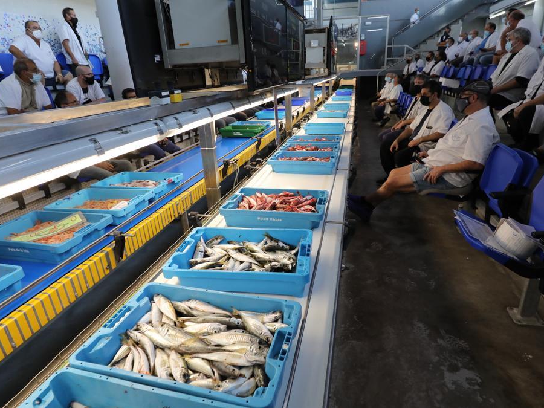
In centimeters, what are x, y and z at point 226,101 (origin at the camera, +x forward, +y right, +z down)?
(244, -32, -73)

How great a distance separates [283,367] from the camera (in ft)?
3.39

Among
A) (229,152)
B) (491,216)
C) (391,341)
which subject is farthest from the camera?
(229,152)

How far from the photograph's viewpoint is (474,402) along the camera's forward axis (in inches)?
77.8

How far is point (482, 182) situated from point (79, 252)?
3364mm

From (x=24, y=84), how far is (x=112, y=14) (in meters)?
1.40

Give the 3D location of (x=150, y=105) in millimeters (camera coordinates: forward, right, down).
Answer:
(1760, -624, -506)

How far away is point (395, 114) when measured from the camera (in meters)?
12.2

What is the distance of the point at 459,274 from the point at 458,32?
1714cm

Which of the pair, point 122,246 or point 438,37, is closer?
point 122,246

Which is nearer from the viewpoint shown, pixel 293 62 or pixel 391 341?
pixel 391 341

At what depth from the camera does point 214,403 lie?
906mm

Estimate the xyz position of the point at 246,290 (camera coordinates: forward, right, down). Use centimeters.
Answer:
(151, -11, 38)

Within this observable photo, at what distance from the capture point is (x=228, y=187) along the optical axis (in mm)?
4557

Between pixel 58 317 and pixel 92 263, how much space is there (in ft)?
1.90

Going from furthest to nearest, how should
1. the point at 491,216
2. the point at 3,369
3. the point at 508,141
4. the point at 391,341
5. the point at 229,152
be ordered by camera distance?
1. the point at 508,141
2. the point at 229,152
3. the point at 491,216
4. the point at 391,341
5. the point at 3,369

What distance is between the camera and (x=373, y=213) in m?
4.66

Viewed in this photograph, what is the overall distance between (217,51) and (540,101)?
3.66 metres

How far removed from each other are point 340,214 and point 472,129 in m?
1.94

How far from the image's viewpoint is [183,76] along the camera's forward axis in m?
3.15

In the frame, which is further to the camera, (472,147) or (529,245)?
(472,147)

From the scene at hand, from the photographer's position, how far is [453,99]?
354 inches

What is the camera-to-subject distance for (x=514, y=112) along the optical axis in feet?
13.1
